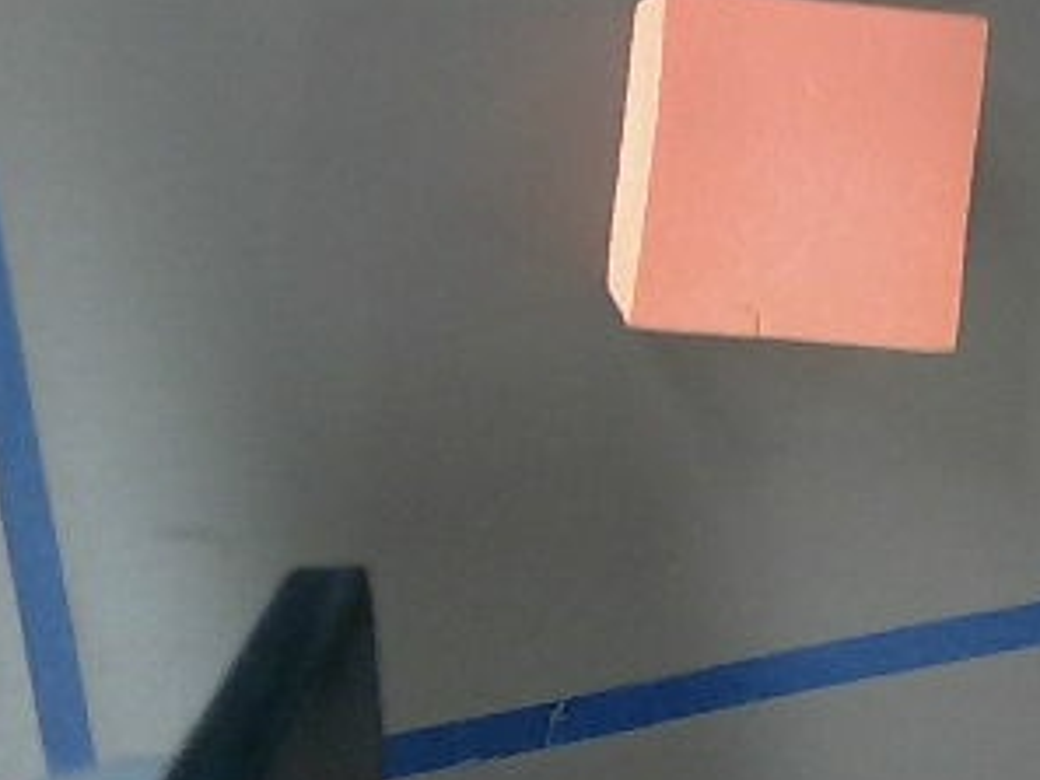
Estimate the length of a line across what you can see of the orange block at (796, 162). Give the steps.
Physical span ≈ 6.1 cm
Endpoints: (778, 339), (813, 1)
Apparent span = √((813 - 778)² + (339 - 1)²) = 340 px
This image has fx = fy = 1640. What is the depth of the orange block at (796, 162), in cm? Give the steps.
Depth = focal length × physical span / apparent span = 1640 × 6.1 / 340 = 29.4 cm
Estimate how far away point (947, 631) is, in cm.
36.6
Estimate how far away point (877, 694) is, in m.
0.365
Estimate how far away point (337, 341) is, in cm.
34.4
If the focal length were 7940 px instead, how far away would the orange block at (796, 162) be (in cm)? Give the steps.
Depth = focal length × physical span / apparent span = 7940 × 6.1 / 340 = 142.5 cm
